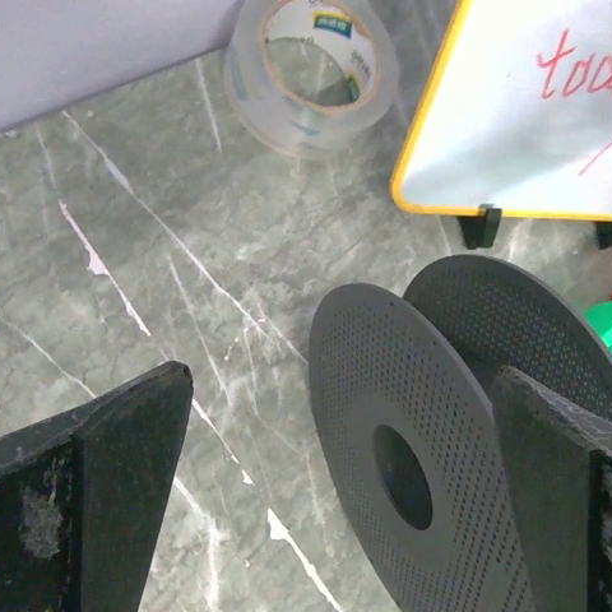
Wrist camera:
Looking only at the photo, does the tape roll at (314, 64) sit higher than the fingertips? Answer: Yes.
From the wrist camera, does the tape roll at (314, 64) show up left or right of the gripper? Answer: I'd say left.
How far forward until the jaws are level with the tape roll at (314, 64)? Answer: About 0.312 m, forward only.
